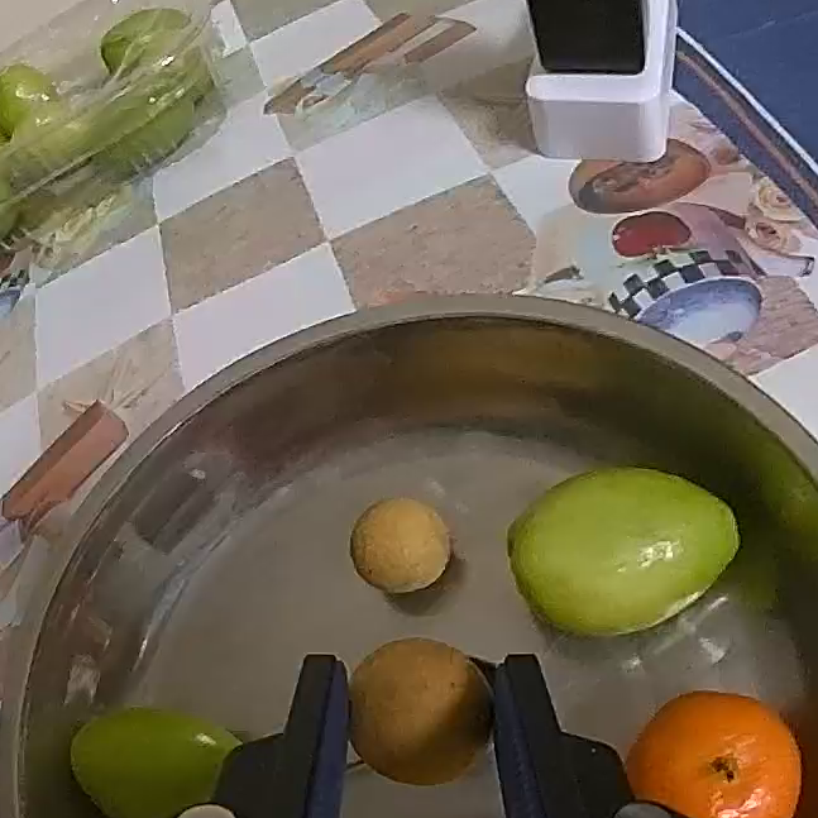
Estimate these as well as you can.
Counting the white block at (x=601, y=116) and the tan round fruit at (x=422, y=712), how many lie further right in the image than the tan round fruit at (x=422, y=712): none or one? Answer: one
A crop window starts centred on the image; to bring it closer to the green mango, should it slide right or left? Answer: right
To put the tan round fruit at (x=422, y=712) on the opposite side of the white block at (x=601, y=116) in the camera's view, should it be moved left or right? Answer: right
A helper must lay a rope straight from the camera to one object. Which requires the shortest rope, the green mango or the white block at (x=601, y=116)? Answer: the green mango
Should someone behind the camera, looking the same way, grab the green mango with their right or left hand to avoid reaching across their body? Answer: right
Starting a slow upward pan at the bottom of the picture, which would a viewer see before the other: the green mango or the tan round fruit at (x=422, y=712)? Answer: the tan round fruit
